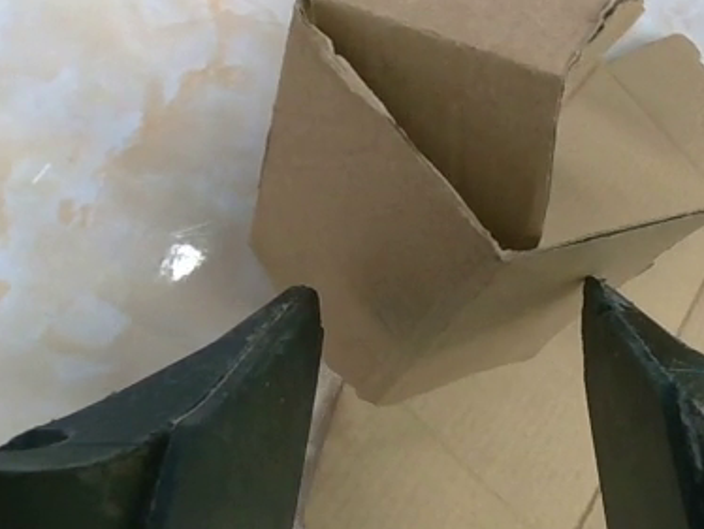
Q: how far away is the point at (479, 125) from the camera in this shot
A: about 0.107 m
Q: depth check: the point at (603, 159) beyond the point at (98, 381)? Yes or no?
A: yes
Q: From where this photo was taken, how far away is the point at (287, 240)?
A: about 0.168 m
